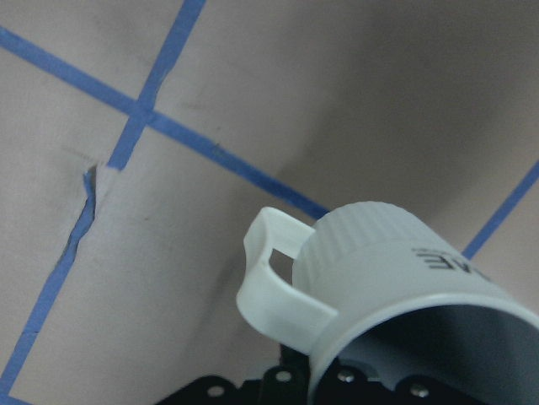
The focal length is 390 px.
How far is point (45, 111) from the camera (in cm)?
22.1
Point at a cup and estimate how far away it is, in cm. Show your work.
Position in the image: (382, 295)
Edge pixels: (237, 298), (519, 305)
Size in the image = √((519 - 237)² + (305 - 298)²) = 282 px
Real size ≈ 9.0 cm
Distance = focal length · real size / size in the image = 390 · 9.0 / 282 = 12.4 cm
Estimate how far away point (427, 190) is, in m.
0.261
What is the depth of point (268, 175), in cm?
24.7
